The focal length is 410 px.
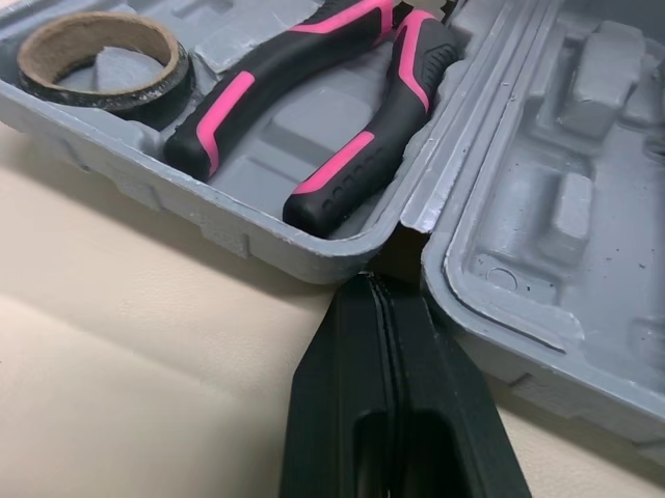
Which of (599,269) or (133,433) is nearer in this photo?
(133,433)

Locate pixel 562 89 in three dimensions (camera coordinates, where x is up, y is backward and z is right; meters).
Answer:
(0.054, -0.137, 0.076)

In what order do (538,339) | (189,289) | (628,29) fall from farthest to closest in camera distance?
(628,29) > (189,289) > (538,339)

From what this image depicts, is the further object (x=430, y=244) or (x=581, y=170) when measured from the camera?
(x=581, y=170)

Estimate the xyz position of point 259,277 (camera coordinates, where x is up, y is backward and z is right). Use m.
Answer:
(-0.007, -0.097, -0.019)

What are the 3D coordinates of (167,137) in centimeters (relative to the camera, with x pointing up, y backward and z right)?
(3.0, -10.6, -4.5)

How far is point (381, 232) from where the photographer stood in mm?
79

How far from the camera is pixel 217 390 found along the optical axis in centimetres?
8.3

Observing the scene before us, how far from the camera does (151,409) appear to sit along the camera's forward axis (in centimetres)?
8.0

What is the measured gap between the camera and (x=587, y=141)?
129 mm

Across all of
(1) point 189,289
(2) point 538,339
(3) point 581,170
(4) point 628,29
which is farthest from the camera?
(4) point 628,29

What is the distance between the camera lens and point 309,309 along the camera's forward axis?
93mm

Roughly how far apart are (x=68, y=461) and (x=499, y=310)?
8.4 centimetres

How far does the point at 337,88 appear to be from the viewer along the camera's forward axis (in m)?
0.126

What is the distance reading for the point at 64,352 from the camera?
8.4 centimetres

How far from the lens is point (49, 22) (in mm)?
107

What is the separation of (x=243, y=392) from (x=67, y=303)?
0.150 feet

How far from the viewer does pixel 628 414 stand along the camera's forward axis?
7.1 centimetres

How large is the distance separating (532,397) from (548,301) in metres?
0.025

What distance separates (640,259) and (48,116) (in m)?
0.147

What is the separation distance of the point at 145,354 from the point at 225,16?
117 mm
